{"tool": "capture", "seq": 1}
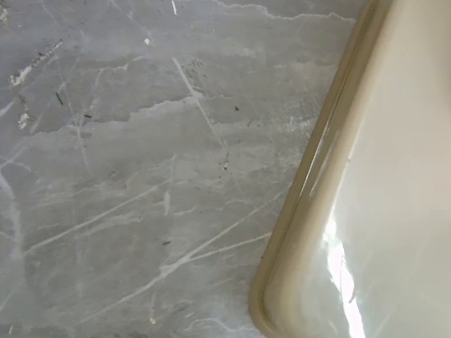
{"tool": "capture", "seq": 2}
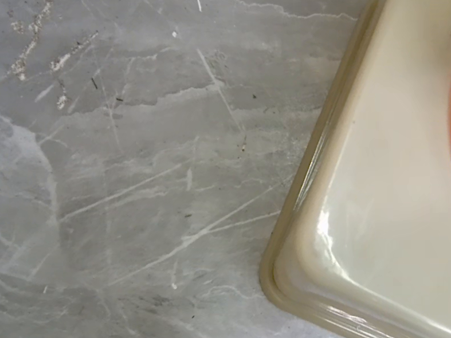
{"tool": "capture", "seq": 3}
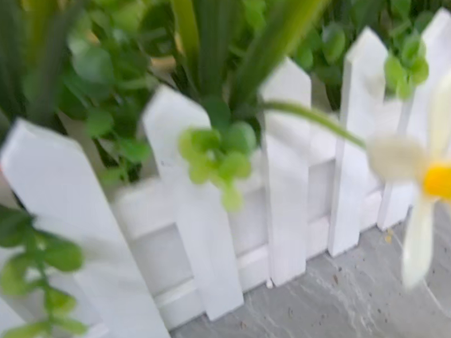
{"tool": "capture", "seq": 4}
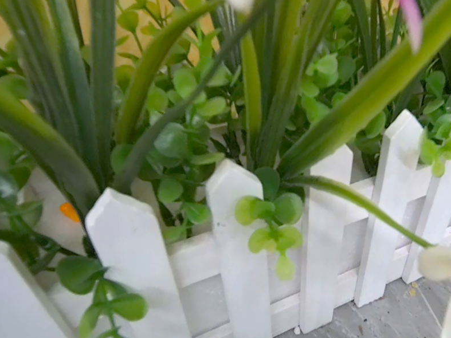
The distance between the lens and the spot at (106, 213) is 12.2 cm.
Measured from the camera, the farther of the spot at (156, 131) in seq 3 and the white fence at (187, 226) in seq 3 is the white fence at (187, 226) in seq 3.
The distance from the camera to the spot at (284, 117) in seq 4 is 12.6 cm.
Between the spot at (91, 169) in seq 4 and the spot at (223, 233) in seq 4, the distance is 4.5 cm.
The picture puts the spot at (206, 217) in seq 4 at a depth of 13.3 cm.
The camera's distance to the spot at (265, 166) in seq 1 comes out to 20.2 cm.
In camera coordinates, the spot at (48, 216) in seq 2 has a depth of 21.8 cm.
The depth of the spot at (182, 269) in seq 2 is 20.4 cm.
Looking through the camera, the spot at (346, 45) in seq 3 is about 14.3 cm away.
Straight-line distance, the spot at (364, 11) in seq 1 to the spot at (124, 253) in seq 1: 17.8 cm.
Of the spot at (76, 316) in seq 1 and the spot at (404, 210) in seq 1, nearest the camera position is the spot at (404, 210) in seq 1.
